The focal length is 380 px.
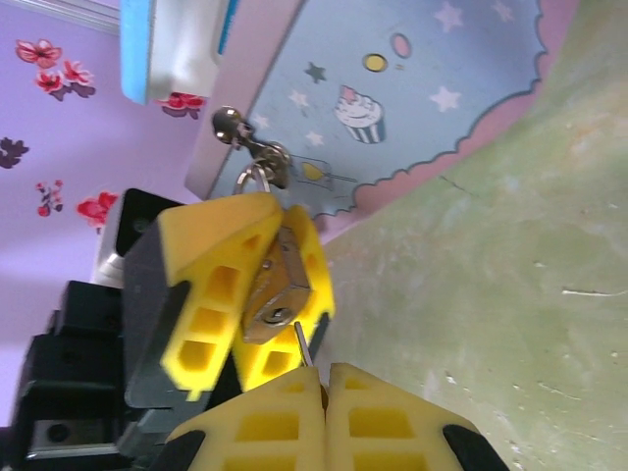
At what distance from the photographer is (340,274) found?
31.4cm

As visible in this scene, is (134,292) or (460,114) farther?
(134,292)

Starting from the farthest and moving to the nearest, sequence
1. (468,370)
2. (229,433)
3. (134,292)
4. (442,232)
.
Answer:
(442,232) > (468,370) > (134,292) > (229,433)

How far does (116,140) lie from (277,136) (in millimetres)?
705

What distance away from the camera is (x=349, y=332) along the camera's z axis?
291 mm

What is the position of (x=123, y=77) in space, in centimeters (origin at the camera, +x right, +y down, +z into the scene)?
(-14.8, -12.1, 28.9)

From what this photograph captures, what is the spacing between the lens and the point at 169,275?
10.4cm

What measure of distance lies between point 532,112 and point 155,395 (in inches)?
7.19

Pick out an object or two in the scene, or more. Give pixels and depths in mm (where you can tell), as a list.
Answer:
- padlock (270, 304): 111 mm
- key (303, 345): 127 mm
- pale-blue tin (392, 88)

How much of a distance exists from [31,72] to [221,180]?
74.4 centimetres

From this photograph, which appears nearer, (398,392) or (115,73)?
(398,392)

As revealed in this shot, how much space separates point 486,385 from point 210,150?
164 millimetres

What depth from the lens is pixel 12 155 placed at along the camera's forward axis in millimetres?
655

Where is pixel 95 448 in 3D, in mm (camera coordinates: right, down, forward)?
(-68, 65, 116)

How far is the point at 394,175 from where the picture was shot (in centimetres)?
13.0

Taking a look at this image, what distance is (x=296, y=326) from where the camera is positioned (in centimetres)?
12.9

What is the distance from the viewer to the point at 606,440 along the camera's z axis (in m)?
0.126

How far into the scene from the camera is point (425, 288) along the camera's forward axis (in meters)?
0.217
